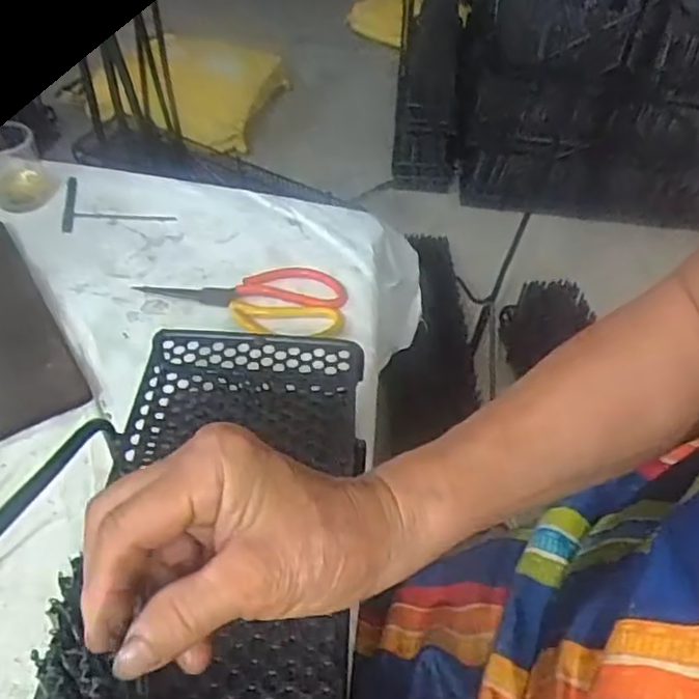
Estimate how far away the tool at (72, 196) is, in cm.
71.9
